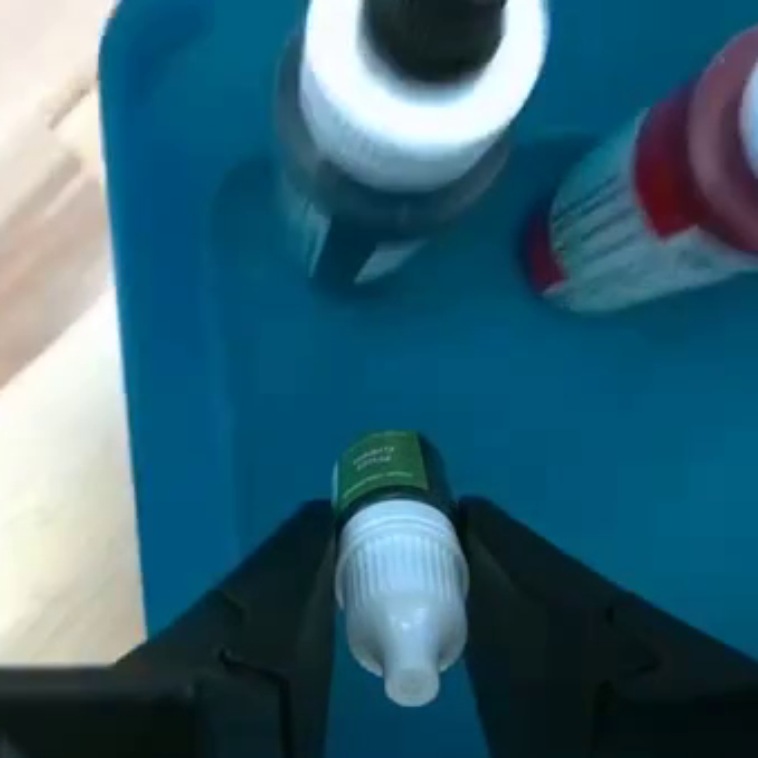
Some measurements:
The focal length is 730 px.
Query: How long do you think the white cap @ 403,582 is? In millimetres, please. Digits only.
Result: 26
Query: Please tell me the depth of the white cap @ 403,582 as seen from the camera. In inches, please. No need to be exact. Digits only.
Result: 3
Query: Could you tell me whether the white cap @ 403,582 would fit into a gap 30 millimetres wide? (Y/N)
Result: Y
